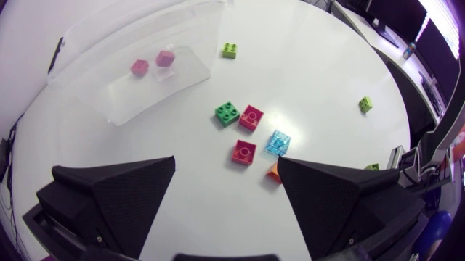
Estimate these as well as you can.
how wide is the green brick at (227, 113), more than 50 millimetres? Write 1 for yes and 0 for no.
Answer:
0
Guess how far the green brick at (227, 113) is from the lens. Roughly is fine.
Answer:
approx. 27 centimetres
